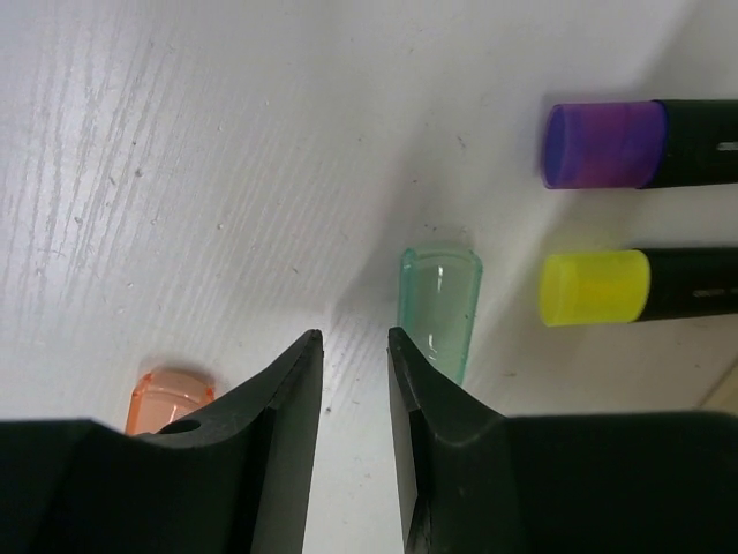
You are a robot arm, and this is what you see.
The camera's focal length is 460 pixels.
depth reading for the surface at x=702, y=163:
141 millimetres.
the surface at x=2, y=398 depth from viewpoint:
163 millimetres.
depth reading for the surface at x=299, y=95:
136 millimetres.
